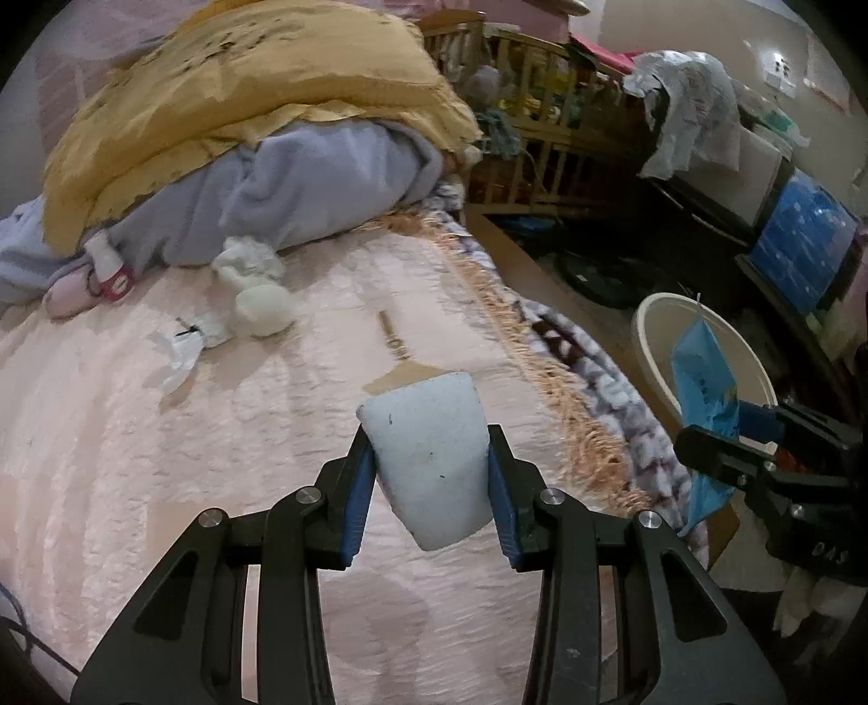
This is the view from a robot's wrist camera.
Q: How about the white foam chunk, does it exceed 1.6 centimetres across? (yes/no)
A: yes
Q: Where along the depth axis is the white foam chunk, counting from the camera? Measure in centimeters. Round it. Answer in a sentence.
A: Judging by eye, the white foam chunk is 10 centimetres from the camera.
